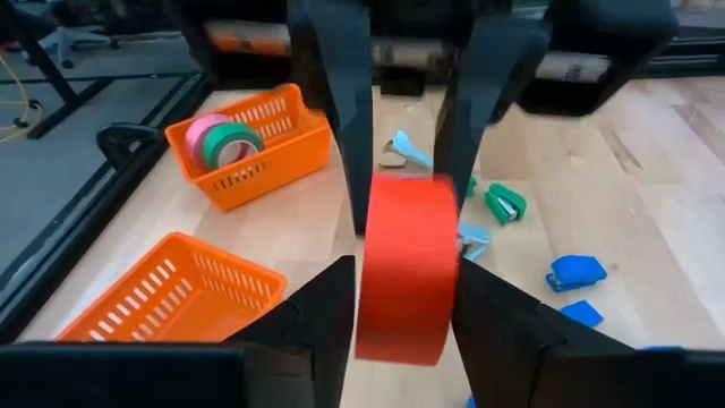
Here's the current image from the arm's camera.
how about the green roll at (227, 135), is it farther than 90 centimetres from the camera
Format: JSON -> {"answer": false}
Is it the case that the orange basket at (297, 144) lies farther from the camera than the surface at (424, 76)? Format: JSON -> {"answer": true}
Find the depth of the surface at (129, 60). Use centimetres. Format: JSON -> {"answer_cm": 289.4}
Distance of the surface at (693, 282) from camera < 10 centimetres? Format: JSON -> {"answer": false}
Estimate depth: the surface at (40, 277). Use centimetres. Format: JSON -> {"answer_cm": 31.0}
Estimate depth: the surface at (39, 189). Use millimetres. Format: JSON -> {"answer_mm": 1809}
